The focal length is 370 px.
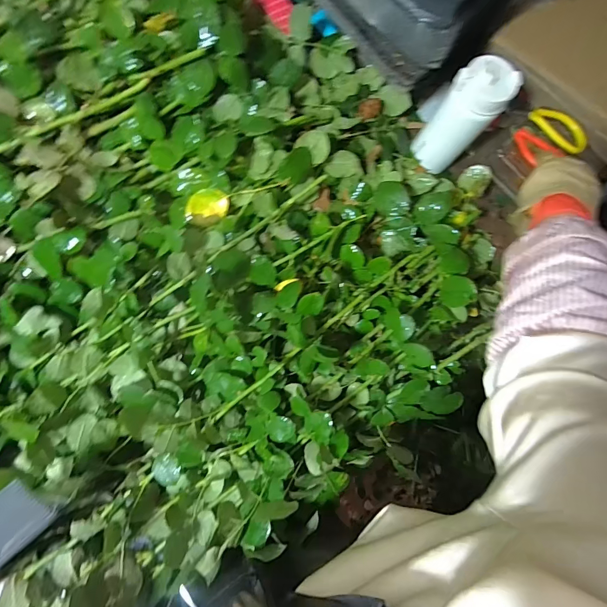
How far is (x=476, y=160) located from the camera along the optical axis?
25.68 inches

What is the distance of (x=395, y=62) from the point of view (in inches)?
20.54

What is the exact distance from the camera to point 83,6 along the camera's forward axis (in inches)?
19.93

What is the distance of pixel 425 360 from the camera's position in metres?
0.444

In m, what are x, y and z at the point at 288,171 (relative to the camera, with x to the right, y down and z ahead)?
(-0.020, -0.178, 0.503)

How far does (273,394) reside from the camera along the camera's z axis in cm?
46.1

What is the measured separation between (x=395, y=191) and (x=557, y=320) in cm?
31.2

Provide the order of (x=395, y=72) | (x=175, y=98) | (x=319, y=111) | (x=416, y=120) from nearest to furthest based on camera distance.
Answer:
(x=175, y=98), (x=395, y=72), (x=319, y=111), (x=416, y=120)

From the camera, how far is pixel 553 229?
1.293ft

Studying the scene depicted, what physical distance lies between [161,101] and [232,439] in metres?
0.438

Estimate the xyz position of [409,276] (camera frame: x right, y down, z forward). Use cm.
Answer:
(15.9, -4.0, 55.8)

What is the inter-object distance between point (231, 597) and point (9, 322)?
418mm

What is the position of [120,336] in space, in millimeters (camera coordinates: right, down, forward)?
(-238, 43, 483)

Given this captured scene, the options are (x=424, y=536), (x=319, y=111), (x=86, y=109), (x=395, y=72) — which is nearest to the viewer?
(x=424, y=536)

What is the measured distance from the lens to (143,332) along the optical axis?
18.93 inches

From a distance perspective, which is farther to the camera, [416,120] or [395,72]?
[416,120]

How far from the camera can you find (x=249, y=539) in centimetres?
42.3

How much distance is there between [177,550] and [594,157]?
2.888ft

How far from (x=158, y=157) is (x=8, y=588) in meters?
0.512

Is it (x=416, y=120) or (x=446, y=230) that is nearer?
(x=446, y=230)

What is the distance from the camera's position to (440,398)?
0.510 metres

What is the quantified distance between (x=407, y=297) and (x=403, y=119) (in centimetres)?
34.1

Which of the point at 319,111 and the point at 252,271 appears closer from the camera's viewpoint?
the point at 252,271
